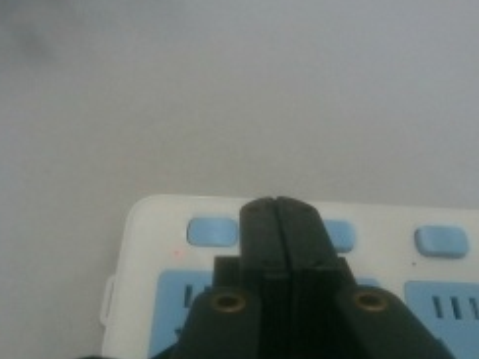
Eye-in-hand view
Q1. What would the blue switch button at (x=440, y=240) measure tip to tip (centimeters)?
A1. 2.0

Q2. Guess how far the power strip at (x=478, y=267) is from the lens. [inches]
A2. 6.0

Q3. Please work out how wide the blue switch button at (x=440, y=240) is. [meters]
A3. 0.012

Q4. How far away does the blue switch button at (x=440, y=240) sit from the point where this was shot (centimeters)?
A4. 15.5

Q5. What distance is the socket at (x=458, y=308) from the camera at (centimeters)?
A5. 14.4

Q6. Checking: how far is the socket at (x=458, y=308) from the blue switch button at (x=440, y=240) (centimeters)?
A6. 2.5

